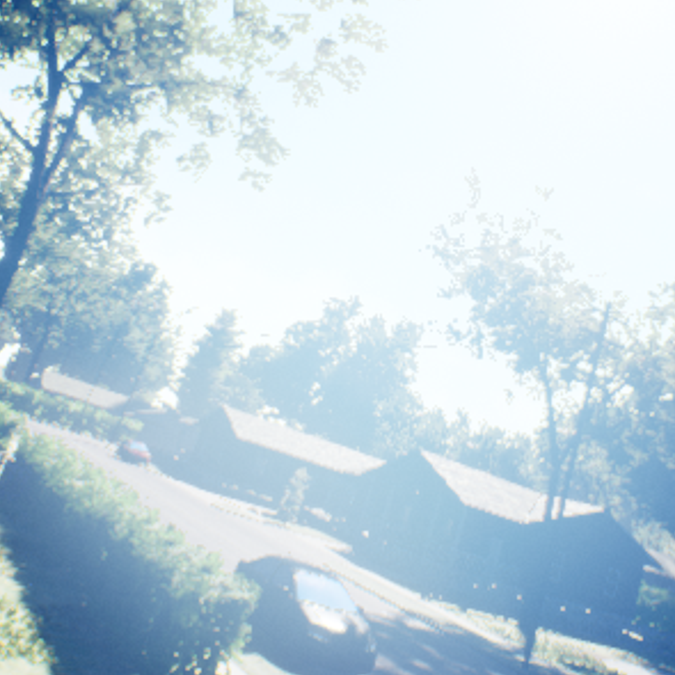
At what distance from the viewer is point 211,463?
68450 mm

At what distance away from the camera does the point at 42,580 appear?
17.0 m

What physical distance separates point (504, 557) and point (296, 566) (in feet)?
95.2

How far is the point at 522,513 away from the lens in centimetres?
4292

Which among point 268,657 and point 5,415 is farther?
point 5,415

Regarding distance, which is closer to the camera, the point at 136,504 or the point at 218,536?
the point at 136,504

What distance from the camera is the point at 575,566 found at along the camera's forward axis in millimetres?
44065

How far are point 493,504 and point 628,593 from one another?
12.4 m

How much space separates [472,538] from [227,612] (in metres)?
37.4

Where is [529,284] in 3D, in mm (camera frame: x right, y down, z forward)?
(9520, -2594, 34660)

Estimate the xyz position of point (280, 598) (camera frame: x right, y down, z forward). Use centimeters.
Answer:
(-106, 554, 1701)

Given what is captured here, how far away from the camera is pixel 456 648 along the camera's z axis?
23.7 metres

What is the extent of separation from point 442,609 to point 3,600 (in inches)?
803

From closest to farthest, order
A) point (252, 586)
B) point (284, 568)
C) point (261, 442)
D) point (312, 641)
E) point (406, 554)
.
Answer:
point (252, 586) < point (312, 641) < point (284, 568) < point (406, 554) < point (261, 442)

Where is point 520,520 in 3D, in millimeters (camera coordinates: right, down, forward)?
(10532, 10103, 41475)

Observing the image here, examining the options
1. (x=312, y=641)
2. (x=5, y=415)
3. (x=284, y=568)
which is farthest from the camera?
(x=5, y=415)

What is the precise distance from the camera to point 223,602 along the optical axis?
11.7 m

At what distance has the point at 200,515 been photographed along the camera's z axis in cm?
3949

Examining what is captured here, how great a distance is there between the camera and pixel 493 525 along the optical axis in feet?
149

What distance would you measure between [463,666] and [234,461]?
45.4m

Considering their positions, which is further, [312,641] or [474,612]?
[474,612]

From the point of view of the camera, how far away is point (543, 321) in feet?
113

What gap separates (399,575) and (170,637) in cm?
3088
